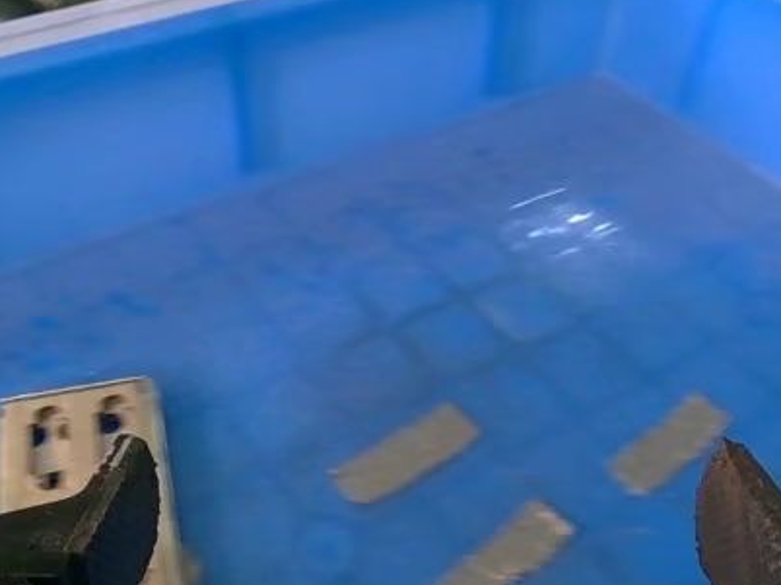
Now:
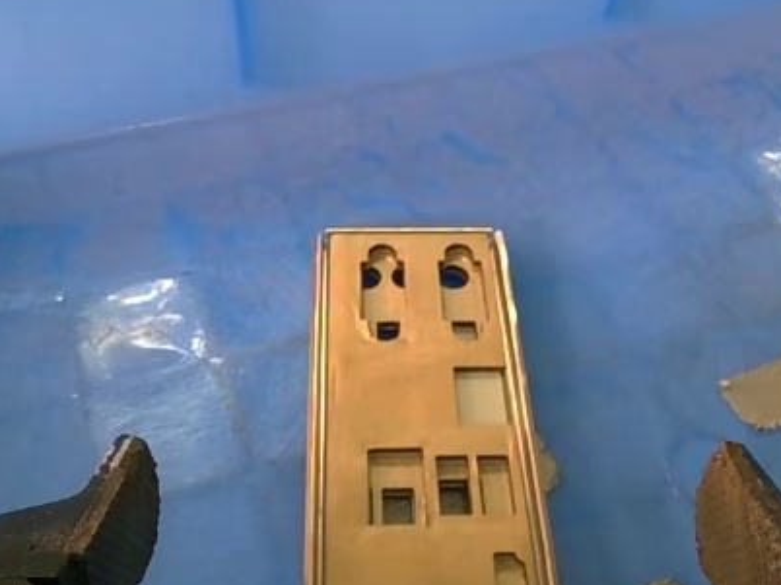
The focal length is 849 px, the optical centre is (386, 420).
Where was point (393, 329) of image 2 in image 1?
[57, 478]
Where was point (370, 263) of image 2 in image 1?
[38, 423]
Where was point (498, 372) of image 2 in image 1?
hidden
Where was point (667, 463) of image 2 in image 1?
[290, 547]
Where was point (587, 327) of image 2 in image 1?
[227, 445]
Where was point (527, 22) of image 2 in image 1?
[170, 188]
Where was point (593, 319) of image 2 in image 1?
[231, 438]
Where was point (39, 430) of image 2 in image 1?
out of view
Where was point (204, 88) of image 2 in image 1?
out of view
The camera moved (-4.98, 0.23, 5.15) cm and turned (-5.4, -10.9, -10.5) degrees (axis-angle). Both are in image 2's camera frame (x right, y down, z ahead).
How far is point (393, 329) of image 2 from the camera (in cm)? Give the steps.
Same point in image 1: (57, 478)
Lens distortion: small
Without the rotation = (57, 478) rotated by (5.4, 10.9, 10.5) degrees = (233, 354)
Parallax in x = 233 - 393 = -160 px
Pixels from centre = 233 - 386 = -153 px
Depth = (focal length * move right - pixels from centre * move ahead) / parallax = (849 * (-4.98) - (-153) * 5.15) / (-160) = (-4228.02 - (-787.95)) / (-160) = -3440.07 / (-160) = 21.5 cm
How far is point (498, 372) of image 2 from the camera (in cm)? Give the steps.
Same point in image 1: hidden, so can't triangulate
Depth ~ 19.7 cm
